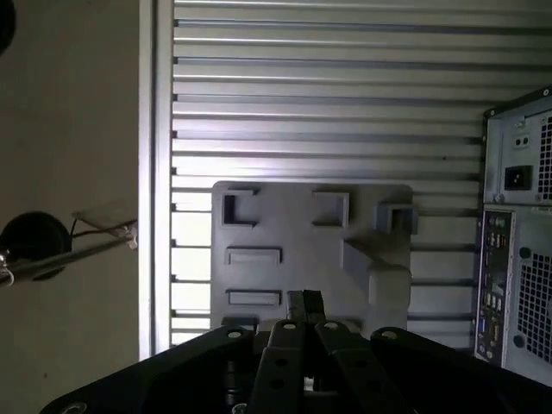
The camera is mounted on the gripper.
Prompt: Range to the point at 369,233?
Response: 0.369 meters

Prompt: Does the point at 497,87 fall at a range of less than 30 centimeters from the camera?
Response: no

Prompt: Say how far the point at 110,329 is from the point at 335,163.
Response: 1.112 meters

